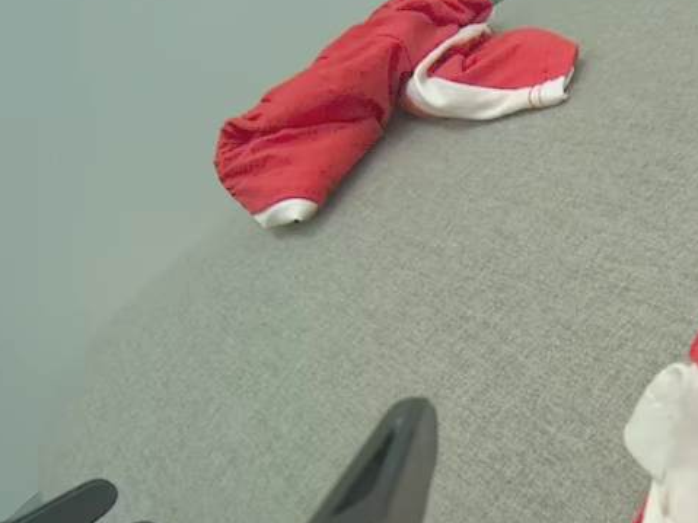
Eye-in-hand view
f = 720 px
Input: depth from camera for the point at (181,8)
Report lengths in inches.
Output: 34.9 inches
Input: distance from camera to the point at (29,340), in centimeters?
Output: 79.6 centimeters
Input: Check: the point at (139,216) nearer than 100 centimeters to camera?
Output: yes
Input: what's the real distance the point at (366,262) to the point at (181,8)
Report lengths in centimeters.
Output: 66.1 centimeters
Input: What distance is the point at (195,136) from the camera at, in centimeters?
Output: 90.0 centimeters
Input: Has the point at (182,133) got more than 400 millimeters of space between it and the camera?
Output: yes
